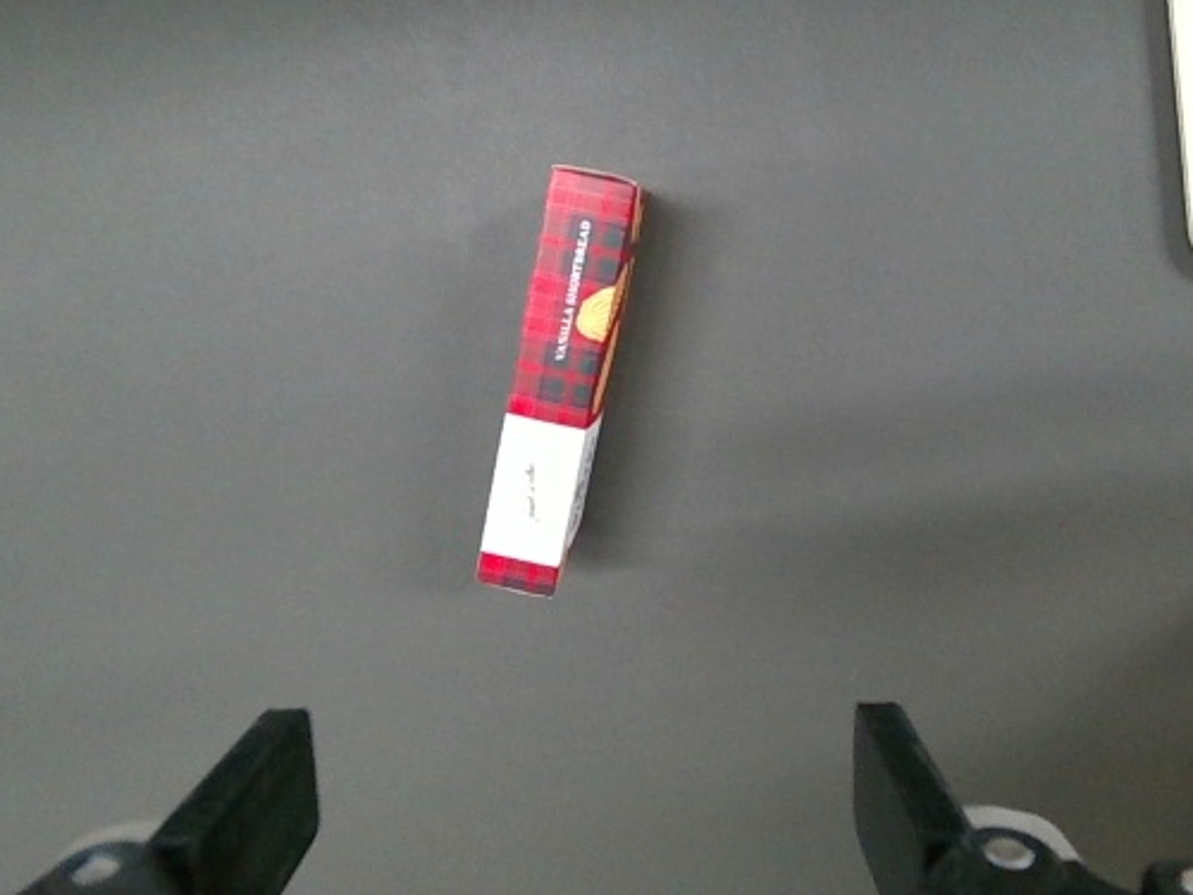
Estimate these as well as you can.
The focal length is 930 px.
Please, the length of the red cookie box? Roughly is fine. That's around 0.21 meters.
To grasp the red cookie box, what opening width is needed? Roughly is fine. I'd put it at 0.05 meters.
How far back from the lens is the red cookie box? Roughly is fine. That's 0.45 meters.
